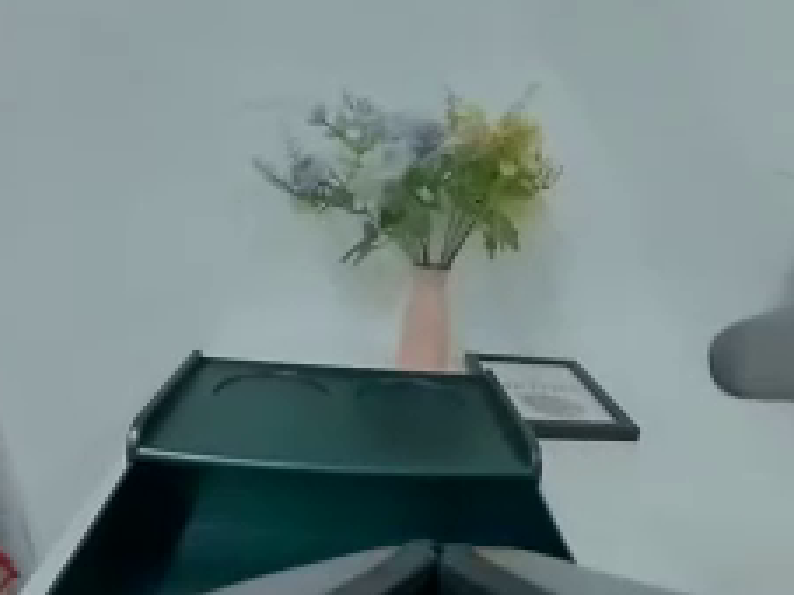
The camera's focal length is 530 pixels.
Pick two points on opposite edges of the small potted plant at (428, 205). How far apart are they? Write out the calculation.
Real size ≈ 25.0 cm
Opposite edges: (351, 262), (537, 126)
Apparent size = √((537 − 351)² + (262 − 126)²) = 230 px
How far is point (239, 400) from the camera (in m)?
0.348
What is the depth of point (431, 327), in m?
0.595
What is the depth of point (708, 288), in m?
0.745
